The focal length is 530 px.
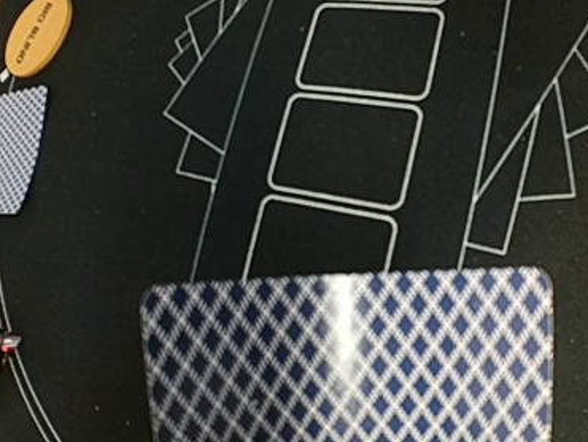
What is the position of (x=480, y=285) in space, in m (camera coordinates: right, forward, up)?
(0.025, 0.068, -0.009)

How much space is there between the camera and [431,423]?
66 mm

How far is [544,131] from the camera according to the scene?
141mm

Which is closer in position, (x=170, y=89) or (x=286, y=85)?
(x=286, y=85)

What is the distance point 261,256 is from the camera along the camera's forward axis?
0.17 metres

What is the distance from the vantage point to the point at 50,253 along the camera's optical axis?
0.21 metres

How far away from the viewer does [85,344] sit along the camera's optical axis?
19.6 cm

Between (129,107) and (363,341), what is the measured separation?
17.0 cm

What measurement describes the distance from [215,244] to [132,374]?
0.06 m

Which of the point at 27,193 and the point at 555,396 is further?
the point at 27,193

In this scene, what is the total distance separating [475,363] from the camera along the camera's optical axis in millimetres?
66

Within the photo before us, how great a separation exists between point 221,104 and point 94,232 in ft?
0.24

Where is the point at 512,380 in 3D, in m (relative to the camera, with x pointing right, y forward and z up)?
(0.029, 0.065, -0.022)

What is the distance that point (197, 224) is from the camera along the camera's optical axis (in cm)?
18.3

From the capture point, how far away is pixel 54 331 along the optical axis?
0.20m

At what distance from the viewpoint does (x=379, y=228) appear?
15.6 cm

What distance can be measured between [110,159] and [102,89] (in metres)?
0.03

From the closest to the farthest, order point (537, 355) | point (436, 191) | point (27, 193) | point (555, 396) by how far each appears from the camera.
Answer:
1. point (537, 355)
2. point (555, 396)
3. point (436, 191)
4. point (27, 193)

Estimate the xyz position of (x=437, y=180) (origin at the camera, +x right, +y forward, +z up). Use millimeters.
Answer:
(42, 151, 12)

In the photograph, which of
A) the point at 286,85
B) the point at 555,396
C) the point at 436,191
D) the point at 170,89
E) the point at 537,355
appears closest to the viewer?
the point at 537,355

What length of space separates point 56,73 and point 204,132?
0.10 metres

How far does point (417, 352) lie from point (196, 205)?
12.9cm

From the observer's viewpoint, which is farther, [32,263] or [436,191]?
[32,263]
